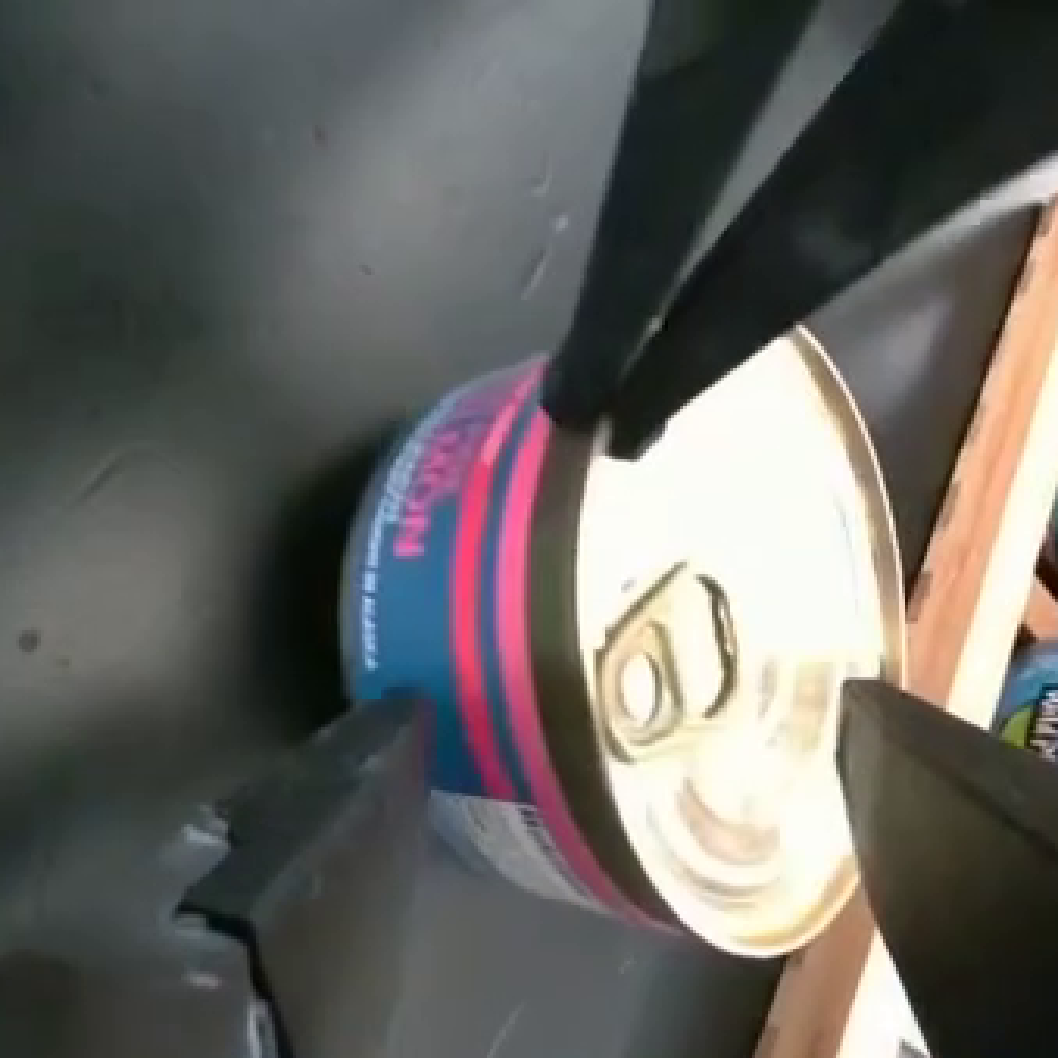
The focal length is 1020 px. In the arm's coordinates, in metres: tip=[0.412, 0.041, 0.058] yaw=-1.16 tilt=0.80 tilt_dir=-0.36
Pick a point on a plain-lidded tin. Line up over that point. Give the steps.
Plain-lidded tin: pixel (631, 610)
Where the gripper would land: (601, 731)
Gap right in the image ≈ 0.009 m
Gap up in the image ≈ 0.015 m
Image right, in the arm's axes = (cos(yaw), sin(yaw)) = (cos(-1.16), sin(-1.16)) = (0.399, -0.917)
Image up, in the arm's axes = (-sin(yaw), cos(yaw)) = (0.917, 0.399)
Move = gap right × image right + gap up × image up = 0.009 × (0.399, -0.917) + 0.015 × (0.917, 0.399) = (0.017, -0.002) m
Target = tip + move = (0.412, 0.041) + (0.017, -0.002) = (0.429, 0.039) m
Length of the move = √(0.017² + (-0.002)²) = 0.017 m
Lined up to begin with (within 0.02 m)? 0.017 < 0.02, so yes
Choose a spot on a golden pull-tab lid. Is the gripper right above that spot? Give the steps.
Golden pull-tab lid: pixel (678, 697)
Where the gripper would land: (601, 731)
Gap right in the image ≈ 0.019 m
Gap up in the image ≈ 0.005 m
Image right, in the arm's axes = (cos(yaw), sin(yaw)) = (cos(-1.16), sin(-1.16)) = (0.399, -0.917)
Image up, in the arm's axes = (-sin(yaw), cos(yaw)) = (0.917, 0.399)
Move = gap right × image right + gap up × image up = 0.019 × (0.399, -0.917) + 0.005 × (0.917, 0.399) = (0.012, -0.015) m
Target = tip + move = (0.412, 0.041) + (0.012, -0.015) = (0.424, 0.026) m
Length of the move = √(0.012² + (-0.015)²) = 0.019 m
Lined up (within 0.02 m)? 0.019 < 0.02, so yes
